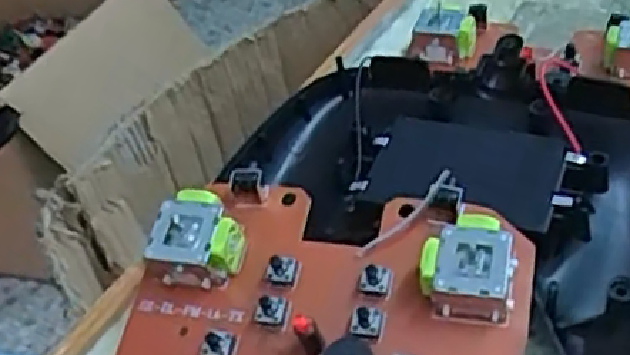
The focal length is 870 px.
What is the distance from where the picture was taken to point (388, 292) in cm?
20.1

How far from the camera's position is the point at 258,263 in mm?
212

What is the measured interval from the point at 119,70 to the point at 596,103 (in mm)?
1283

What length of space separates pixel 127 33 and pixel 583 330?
4.227 ft

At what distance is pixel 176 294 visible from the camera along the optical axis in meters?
0.214

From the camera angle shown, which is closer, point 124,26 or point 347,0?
point 347,0

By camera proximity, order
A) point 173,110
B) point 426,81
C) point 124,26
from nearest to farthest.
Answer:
point 426,81, point 173,110, point 124,26

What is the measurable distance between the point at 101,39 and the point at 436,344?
51.73 inches

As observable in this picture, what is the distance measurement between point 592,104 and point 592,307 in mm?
68

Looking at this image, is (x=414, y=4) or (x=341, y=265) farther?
(x=414, y=4)

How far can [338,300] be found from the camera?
0.204m

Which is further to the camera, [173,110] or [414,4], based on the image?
[173,110]

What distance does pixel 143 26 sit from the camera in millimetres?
1388

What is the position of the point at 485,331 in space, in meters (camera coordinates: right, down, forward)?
(0.038, 0.034, 0.192)

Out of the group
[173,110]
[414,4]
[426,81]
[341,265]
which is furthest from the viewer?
[173,110]

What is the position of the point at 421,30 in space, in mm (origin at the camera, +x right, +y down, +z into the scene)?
(37, -51, 296)

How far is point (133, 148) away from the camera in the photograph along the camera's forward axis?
774 mm

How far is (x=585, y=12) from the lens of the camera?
31.6 centimetres

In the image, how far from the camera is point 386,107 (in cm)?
26.5

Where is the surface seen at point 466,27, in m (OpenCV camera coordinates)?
(0.052, -0.051, 0.291)

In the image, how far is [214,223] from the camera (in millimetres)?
207

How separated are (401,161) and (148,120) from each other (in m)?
0.568

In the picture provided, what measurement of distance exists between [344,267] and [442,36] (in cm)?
11.5
